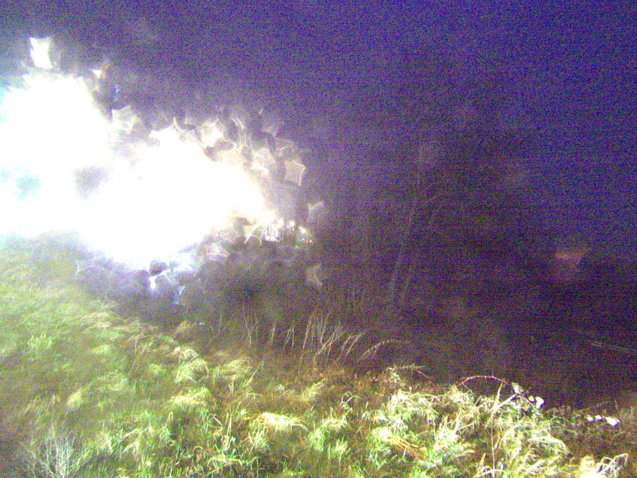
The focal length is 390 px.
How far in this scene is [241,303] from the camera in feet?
94.7

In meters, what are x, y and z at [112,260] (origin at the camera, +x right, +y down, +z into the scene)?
(-10.59, 1.05, 19.73)

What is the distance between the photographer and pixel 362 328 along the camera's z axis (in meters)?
23.4

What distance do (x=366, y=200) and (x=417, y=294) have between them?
44.5 feet

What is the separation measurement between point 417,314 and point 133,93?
2543 centimetres

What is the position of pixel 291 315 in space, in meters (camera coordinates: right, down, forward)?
(-1.90, 5.03, 26.60)

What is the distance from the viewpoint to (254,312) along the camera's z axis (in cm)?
2562

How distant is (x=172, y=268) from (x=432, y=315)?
17393 millimetres

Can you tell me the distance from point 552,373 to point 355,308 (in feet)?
37.3

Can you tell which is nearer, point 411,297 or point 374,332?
point 374,332

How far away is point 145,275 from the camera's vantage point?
20.8 meters

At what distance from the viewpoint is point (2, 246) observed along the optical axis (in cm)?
1326

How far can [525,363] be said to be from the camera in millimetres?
21617

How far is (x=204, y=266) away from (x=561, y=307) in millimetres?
62208

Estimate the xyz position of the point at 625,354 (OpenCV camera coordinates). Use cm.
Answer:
(1853, 673, 2447)

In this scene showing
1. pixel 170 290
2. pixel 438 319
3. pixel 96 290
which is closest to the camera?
pixel 96 290

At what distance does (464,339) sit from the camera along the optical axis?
80.5 feet

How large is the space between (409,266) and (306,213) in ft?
108

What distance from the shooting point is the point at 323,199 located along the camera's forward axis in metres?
79.8

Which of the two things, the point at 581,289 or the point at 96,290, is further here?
the point at 581,289

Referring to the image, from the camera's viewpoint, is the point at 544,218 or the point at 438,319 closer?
the point at 544,218

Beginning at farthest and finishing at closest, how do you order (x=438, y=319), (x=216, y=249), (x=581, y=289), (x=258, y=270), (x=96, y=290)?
(x=581, y=289)
(x=258, y=270)
(x=216, y=249)
(x=438, y=319)
(x=96, y=290)

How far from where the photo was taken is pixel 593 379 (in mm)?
22674
